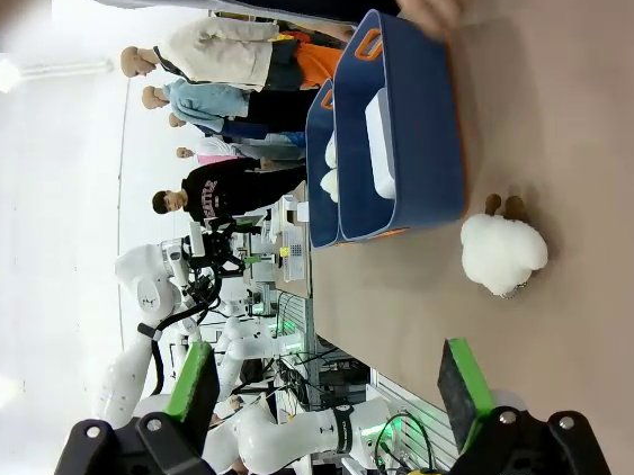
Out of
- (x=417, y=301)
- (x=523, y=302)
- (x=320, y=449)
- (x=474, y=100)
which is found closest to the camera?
(x=523, y=302)

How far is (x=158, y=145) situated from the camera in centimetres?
435.8

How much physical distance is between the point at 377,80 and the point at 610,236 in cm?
46.1

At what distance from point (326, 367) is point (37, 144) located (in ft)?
12.879

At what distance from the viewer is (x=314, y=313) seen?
1.176 m

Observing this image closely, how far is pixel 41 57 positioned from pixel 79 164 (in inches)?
54.08

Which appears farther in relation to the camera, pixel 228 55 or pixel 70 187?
pixel 70 187

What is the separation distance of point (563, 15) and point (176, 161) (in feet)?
15.152

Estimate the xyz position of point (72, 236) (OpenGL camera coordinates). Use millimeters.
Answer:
(-2720, 4, -3986)

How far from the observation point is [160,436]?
0.097 m

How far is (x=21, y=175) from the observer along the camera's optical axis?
145.40 inches

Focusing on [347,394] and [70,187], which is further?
[70,187]

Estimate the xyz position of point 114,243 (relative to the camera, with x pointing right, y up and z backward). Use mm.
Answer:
(-2272, -71, -4196)

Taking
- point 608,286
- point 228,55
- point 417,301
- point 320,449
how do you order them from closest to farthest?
point 608,286 → point 417,301 → point 320,449 → point 228,55

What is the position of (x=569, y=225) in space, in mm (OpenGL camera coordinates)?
(209, 10, -293)

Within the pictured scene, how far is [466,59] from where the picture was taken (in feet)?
1.376

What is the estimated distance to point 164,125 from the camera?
4.377m

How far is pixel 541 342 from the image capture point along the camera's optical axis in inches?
12.68

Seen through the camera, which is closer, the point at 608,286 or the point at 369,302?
the point at 608,286

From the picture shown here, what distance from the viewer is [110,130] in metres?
4.118

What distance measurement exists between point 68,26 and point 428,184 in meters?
4.400

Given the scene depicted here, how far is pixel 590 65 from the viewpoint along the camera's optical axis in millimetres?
251

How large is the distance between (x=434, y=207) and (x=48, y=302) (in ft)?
15.505
